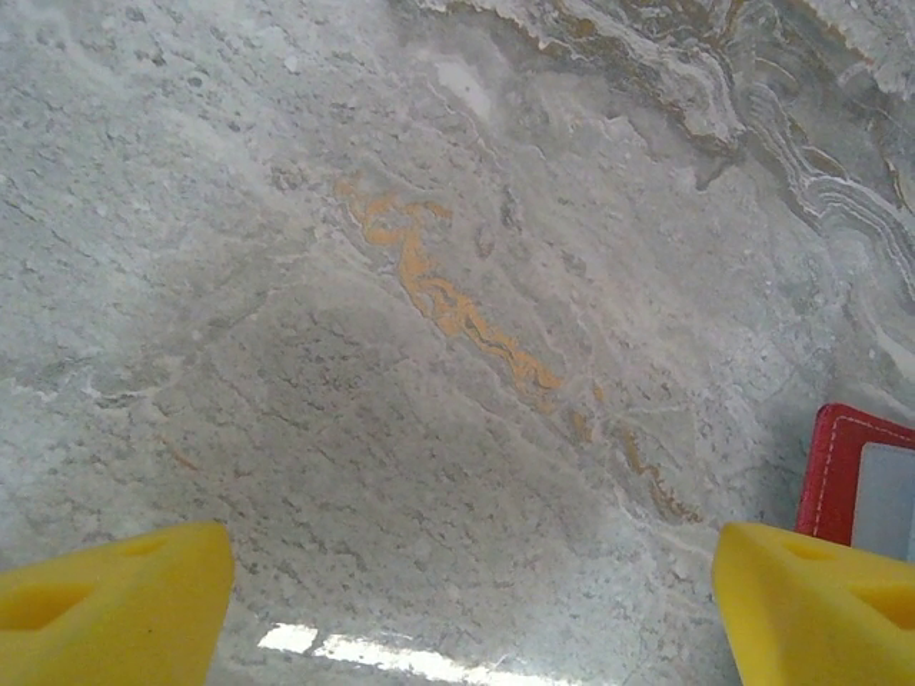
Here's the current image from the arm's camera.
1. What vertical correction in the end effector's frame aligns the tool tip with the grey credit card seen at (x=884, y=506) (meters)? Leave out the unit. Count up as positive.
-0.030
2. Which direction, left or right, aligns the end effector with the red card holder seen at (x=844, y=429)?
right
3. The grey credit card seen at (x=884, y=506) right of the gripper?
Yes
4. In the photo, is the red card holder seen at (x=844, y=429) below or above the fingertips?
Above
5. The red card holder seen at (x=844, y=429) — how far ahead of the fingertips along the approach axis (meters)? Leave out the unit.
0.052
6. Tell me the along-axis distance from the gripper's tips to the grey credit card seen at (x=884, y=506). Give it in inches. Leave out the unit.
1.8
